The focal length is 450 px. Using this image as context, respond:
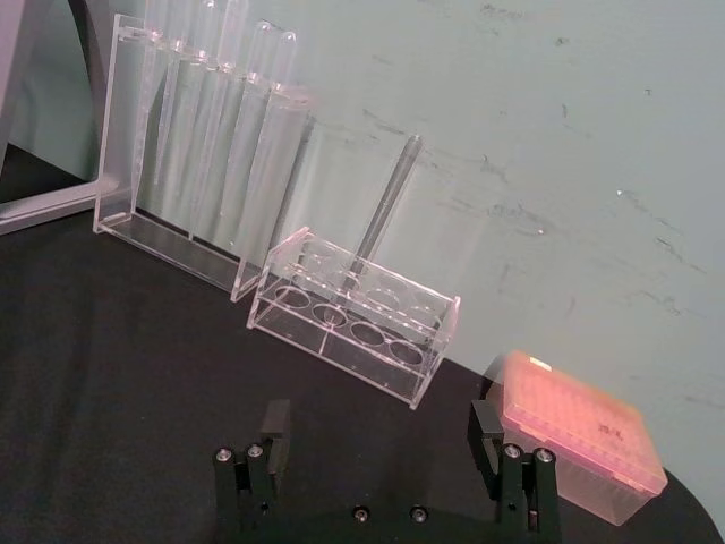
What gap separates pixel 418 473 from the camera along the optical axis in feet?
0.99

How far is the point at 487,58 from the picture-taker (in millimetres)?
334

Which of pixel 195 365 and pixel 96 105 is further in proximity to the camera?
pixel 96 105

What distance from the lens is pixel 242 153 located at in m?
0.41

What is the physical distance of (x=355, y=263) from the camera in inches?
16.21

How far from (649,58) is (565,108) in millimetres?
59

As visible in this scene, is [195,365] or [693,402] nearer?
[195,365]

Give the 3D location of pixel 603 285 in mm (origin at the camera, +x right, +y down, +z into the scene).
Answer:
(204, 11, 371)

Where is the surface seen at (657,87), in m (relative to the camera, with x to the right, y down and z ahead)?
(0.210, -0.130, 0.311)

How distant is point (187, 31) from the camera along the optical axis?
342 millimetres

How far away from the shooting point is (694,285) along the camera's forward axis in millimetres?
350

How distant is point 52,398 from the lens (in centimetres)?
25.4

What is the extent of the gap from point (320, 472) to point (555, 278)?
0.816 ft

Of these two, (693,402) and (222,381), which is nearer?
(222,381)

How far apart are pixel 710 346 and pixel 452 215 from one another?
9.33 inches

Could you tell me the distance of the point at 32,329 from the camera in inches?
11.42

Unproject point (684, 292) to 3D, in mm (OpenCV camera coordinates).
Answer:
(261, 17, 355)

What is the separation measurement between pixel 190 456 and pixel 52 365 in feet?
0.35

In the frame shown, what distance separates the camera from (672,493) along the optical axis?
0.39 m

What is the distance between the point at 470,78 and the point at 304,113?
13.4 cm

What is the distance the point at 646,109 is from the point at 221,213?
0.37 metres
